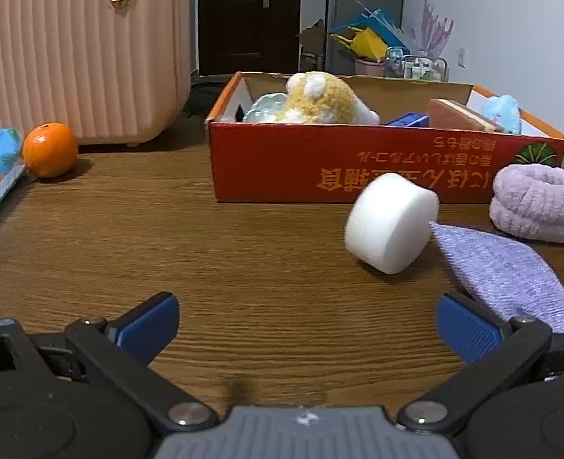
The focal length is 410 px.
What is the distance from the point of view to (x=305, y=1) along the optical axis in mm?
4078

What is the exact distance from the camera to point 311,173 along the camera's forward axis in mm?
324

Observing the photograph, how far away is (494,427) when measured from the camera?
0.174ft

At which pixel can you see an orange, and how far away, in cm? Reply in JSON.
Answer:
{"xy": [50, 150], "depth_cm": 36.1}

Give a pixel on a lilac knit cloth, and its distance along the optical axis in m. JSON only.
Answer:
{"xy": [507, 268], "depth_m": 0.192}

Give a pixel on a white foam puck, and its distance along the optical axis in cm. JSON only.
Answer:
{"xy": [390, 222], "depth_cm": 22.7}

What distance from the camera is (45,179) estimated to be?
14.93 inches

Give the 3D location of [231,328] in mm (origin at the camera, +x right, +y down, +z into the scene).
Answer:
(-28, 55, 220)

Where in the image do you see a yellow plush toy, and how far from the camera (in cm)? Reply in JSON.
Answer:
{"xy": [323, 100], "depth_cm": 33.2}

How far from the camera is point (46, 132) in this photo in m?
0.363

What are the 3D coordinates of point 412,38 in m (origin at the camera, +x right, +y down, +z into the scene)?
(0.846, -1.238, 2.344)

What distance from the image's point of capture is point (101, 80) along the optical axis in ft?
1.285

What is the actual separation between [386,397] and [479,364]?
117mm

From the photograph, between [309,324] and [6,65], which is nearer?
[309,324]

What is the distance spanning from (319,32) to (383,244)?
4105 mm

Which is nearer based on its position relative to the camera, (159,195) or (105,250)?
(105,250)

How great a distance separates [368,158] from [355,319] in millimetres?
143

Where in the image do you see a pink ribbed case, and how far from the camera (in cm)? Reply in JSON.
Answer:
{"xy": [73, 45], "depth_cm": 37.1}

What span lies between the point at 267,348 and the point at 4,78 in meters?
0.446

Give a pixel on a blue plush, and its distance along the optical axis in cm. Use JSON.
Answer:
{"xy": [504, 110], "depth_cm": 37.8}

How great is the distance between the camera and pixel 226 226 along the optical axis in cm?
30.9

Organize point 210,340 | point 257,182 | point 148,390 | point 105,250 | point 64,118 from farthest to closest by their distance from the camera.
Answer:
point 64,118 > point 257,182 > point 105,250 > point 210,340 > point 148,390

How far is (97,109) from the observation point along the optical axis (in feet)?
1.351
